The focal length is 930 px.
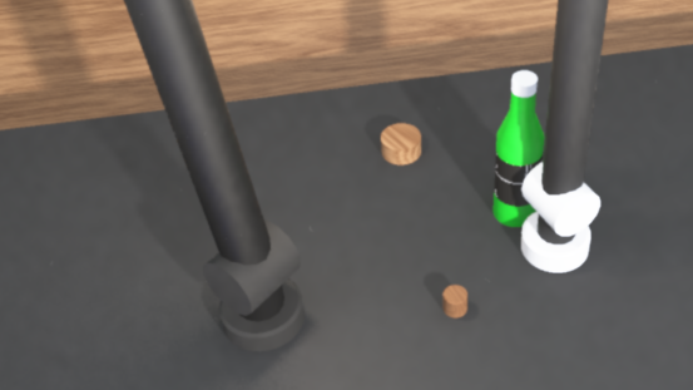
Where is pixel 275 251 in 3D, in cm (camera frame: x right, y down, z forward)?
(-8.2, 6.5, 108.2)

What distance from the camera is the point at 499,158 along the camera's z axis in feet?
3.898

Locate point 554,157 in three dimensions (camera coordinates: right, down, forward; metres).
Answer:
(0.243, -0.044, 1.080)

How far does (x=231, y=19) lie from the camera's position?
1.694 meters

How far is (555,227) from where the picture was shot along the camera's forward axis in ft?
3.690

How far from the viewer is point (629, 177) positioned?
130.3 cm

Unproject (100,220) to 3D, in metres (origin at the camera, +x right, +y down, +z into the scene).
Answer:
(-0.343, 0.035, 1.324)

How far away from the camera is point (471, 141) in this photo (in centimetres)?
138.2

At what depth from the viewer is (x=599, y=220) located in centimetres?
125.1

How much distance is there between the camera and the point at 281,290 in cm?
113.0

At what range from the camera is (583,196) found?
110.9 centimetres

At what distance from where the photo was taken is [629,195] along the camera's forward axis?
1.279m
